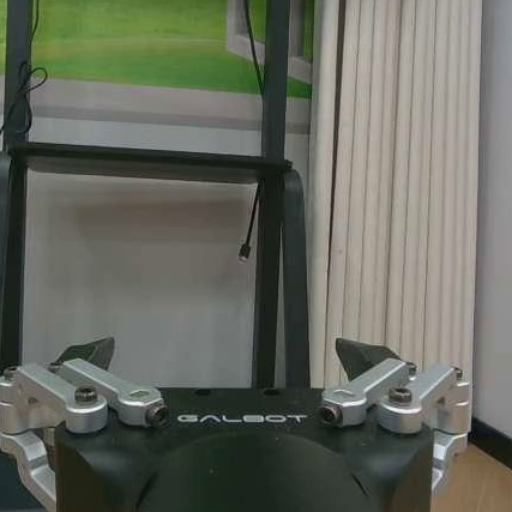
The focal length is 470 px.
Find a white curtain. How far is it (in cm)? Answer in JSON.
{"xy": [401, 164], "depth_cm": 100.7}
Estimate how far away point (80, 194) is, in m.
1.062
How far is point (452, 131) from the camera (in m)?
1.019
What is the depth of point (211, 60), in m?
1.088
